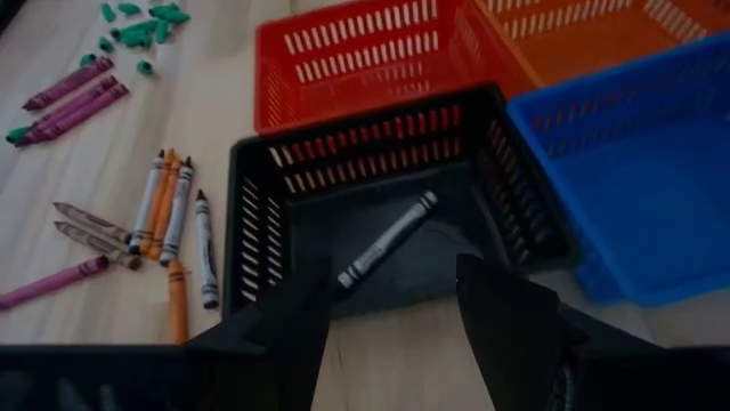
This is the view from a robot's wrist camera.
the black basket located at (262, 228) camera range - 21 centimeters
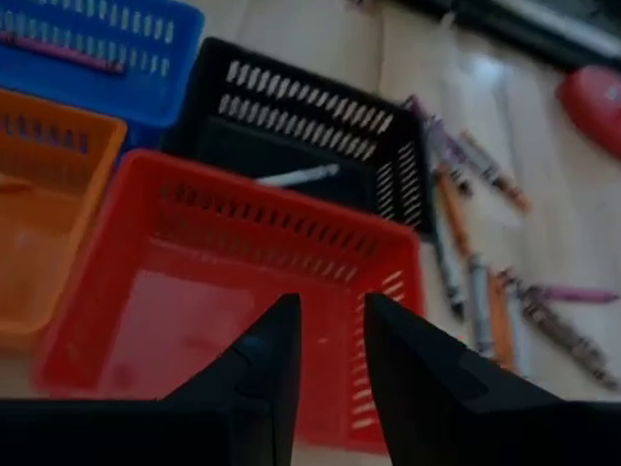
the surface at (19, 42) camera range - 27 centimeters
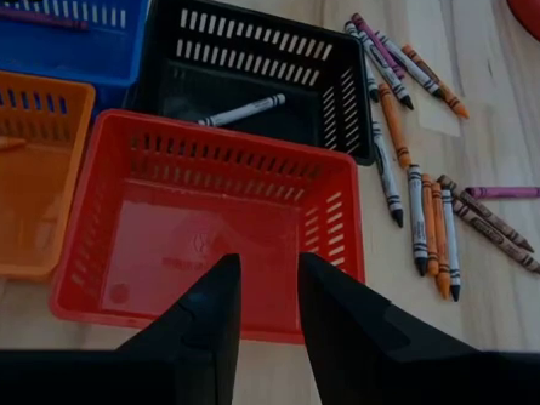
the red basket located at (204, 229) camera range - 25 centimeters
